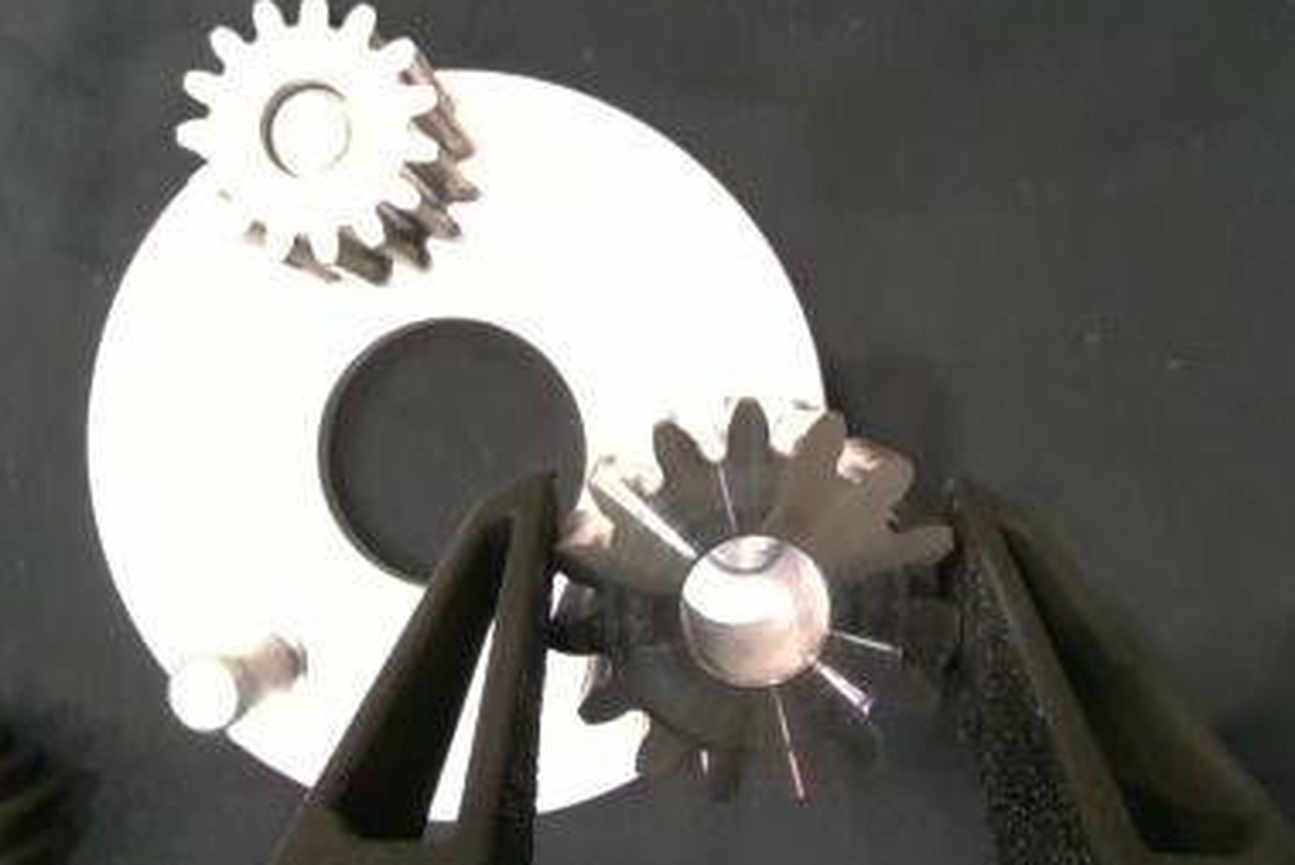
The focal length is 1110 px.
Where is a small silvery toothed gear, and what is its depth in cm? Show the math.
Pixel: (763, 620)
Endpoints: (745, 401), (760, 756)
Apparent size = sqrt((760 - 745)^2 + (756 - 401)^2) = 355 px
Physical size: about 3.6 cm
Depth = focal length * physical size / apparent size = 1110 * 3.6 / 355 = 11.3 cm
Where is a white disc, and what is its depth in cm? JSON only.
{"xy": [609, 258], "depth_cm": 19.8}
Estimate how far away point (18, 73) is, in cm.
20.5
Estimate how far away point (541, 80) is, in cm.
19.4
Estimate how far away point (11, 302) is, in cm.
21.0
